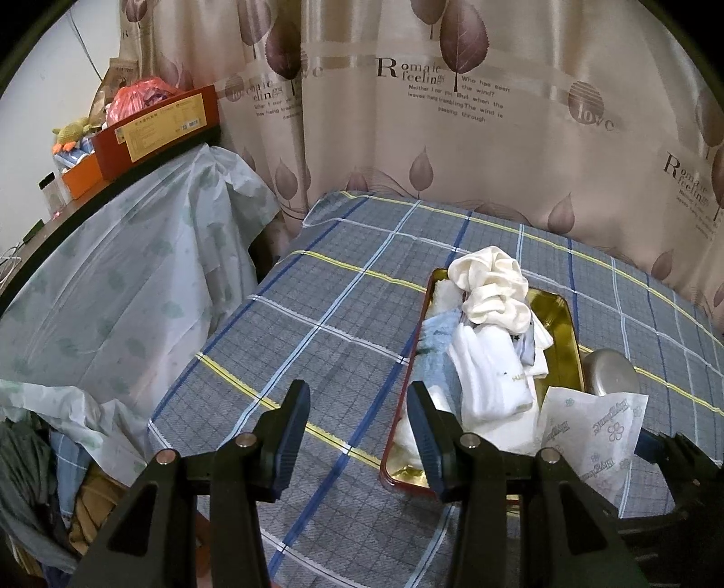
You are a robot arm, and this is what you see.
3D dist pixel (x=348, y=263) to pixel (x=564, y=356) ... 31 centimeters
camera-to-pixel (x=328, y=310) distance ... 33 centimeters
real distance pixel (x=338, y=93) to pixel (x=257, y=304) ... 39 centimeters
